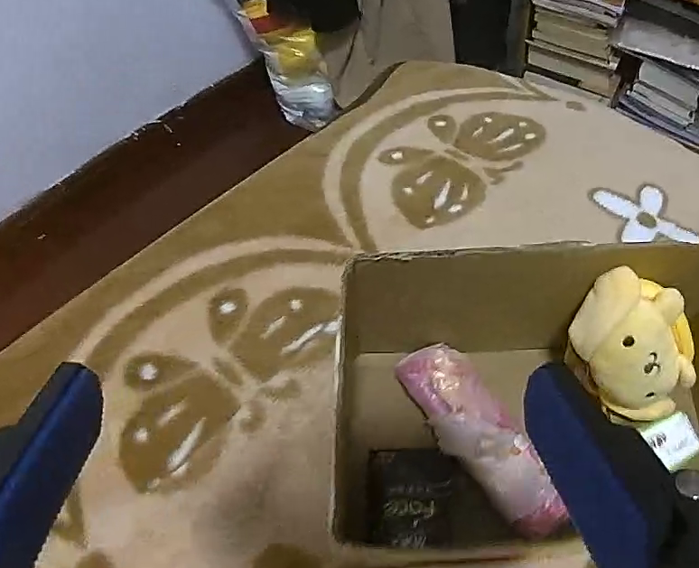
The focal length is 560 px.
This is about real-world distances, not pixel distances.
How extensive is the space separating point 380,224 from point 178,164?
96.4 centimetres

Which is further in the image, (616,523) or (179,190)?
(179,190)

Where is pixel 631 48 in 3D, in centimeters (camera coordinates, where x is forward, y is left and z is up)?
(97.4, -59.5, 46.6)

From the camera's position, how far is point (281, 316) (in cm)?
41.0

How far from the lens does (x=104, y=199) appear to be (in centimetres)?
118.6

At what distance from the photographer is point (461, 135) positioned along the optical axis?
540 millimetres

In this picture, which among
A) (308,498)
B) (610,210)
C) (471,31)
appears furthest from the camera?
(471,31)

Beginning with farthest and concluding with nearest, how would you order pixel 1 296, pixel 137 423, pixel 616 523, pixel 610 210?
pixel 1 296 → pixel 610 210 → pixel 137 423 → pixel 616 523

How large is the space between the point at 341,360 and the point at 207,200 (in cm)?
104.9

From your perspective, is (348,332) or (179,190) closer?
(348,332)

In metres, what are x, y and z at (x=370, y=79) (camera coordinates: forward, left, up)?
(1.235, -0.053, 0.471)

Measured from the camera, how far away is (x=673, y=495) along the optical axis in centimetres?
7.0

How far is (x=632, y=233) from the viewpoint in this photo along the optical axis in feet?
1.416

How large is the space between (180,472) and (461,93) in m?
0.485

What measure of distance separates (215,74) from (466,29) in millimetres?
613

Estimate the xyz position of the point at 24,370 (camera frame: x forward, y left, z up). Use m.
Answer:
(0.378, 0.249, -0.074)

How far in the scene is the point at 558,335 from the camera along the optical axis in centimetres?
35.0

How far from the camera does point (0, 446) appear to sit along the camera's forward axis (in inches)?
2.94

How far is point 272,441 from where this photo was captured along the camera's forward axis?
0.340 m

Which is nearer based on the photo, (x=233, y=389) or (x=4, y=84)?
(x=233, y=389)

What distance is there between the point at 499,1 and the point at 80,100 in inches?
36.90

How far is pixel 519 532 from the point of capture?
284 millimetres

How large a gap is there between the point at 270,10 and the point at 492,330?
3.163 ft
